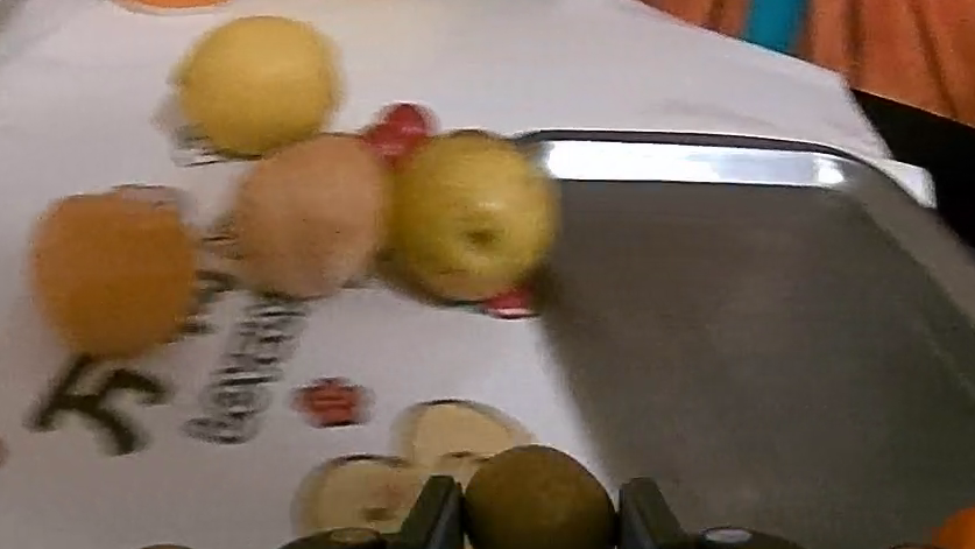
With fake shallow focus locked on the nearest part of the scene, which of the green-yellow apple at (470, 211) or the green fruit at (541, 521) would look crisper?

The green fruit

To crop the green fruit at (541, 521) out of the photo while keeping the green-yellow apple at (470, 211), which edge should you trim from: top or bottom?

Bottom

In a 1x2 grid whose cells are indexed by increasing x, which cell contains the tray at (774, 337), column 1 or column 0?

Column 1

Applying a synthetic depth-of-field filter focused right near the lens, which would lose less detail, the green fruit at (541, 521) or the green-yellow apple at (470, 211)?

The green fruit

